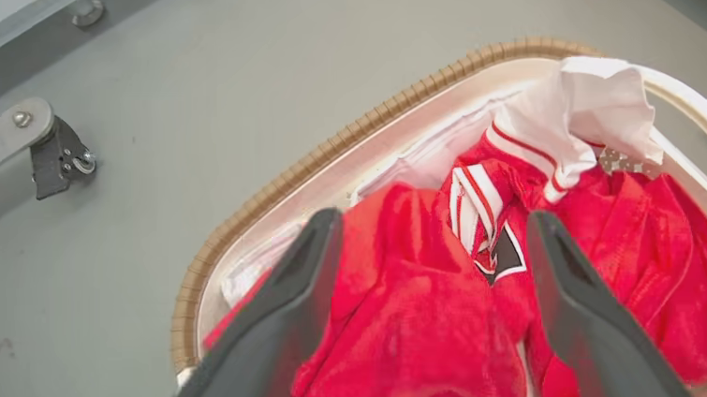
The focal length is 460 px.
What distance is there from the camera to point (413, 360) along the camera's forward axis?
215 mm

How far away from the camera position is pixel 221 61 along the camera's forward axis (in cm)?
51.1

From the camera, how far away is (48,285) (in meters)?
0.460

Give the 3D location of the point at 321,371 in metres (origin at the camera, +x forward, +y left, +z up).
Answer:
(0.241, 0.016, -0.090)

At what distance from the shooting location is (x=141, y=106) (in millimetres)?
512

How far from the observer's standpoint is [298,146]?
45.3cm

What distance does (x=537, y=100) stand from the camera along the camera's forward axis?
0.244 m

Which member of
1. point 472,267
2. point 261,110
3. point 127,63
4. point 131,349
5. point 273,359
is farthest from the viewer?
point 127,63

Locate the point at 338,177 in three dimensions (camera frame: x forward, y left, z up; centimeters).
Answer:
(29.0, 0.8, 1.4)

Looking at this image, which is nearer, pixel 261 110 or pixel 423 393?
pixel 423 393

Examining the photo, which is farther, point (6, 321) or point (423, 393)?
point (6, 321)

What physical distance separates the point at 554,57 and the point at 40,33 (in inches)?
22.73

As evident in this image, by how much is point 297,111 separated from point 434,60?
0.148 metres

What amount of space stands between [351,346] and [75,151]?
0.363 m

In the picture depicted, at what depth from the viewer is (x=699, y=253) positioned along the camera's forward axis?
232mm

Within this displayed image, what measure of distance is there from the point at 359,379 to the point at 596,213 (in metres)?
0.158

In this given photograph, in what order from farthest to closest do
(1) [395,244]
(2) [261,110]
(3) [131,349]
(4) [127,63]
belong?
(4) [127,63] → (2) [261,110] → (3) [131,349] → (1) [395,244]

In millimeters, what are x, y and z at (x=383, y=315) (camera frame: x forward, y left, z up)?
(239, -16, -61)

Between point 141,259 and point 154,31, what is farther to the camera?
point 154,31

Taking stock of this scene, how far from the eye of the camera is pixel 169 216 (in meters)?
0.457

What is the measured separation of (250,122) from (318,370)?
0.983 feet

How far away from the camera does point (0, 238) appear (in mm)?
491

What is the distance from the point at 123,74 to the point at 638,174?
520 millimetres
